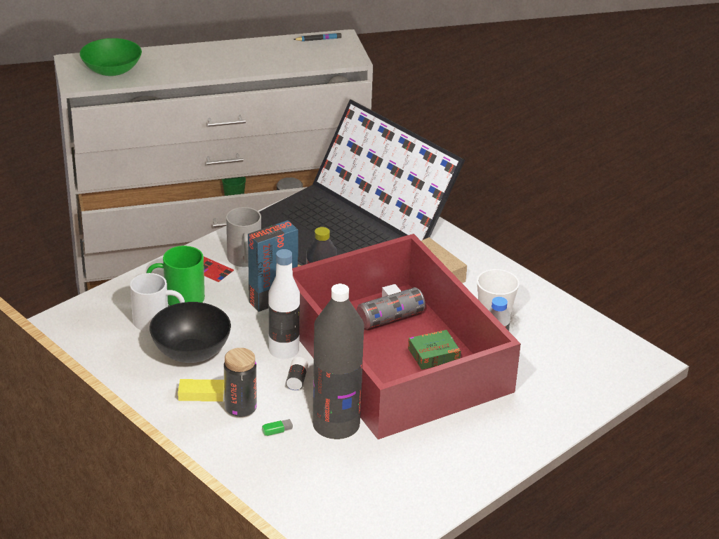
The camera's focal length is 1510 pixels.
* **measured depth of the laptop at pixel (371, 186):** 334 cm
* **depth to the block at pixel (201, 390):** 283 cm
* **estimated depth of the mug at pixel (149, 298):** 295 cm
